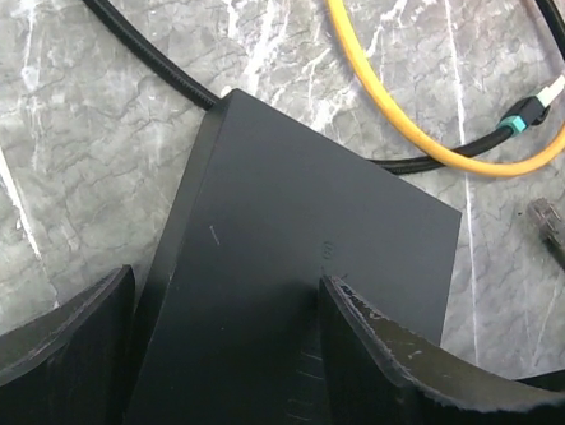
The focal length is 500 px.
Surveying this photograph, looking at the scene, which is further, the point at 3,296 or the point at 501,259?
the point at 501,259

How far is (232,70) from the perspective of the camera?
0.183 meters

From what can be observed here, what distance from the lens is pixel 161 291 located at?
0.135 meters

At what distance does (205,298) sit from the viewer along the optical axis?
0.449 ft

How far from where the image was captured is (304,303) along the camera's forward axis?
0.152 metres

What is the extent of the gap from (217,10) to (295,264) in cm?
10.0

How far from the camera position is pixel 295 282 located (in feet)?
0.498

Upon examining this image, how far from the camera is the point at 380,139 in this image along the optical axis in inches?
8.33

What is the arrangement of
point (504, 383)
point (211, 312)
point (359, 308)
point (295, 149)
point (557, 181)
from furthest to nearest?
point (557, 181), point (295, 149), point (211, 312), point (359, 308), point (504, 383)

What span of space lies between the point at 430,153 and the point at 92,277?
145 mm

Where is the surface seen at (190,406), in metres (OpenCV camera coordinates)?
(-0.025, 0.052, 0.130)

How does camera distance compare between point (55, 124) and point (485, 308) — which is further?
point (485, 308)

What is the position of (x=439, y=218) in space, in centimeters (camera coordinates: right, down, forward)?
(5.6, 0.2, 18.4)

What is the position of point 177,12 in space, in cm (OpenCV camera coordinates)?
(-3.7, -7.1, 17.7)

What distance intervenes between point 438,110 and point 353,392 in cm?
16.4

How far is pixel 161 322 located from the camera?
12.9 cm

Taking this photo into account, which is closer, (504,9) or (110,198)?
(110,198)

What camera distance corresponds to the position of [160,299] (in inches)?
5.24

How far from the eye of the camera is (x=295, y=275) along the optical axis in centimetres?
15.2

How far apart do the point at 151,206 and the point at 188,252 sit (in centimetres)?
3.1

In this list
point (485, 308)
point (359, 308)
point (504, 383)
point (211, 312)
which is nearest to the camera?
point (504, 383)

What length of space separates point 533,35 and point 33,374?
0.294 metres
